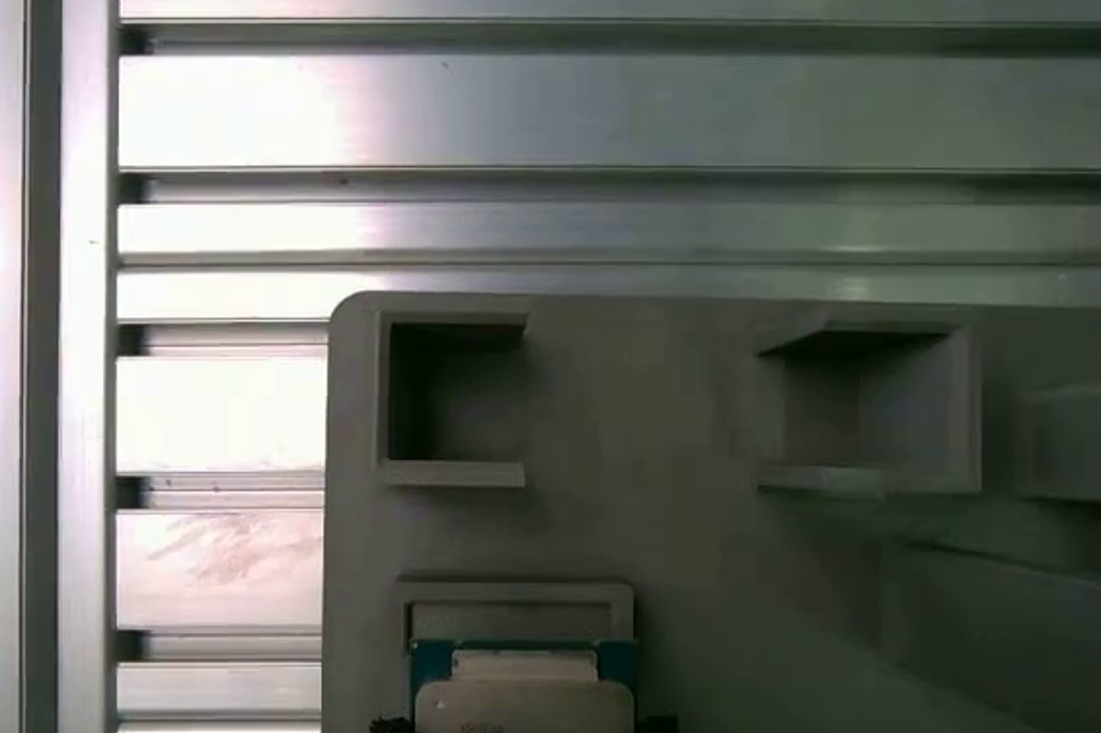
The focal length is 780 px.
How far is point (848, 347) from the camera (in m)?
0.178
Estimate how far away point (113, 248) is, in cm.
20.1
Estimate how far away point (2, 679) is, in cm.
19.7
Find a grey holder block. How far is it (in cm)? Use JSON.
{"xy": [870, 412], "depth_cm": 18.8}
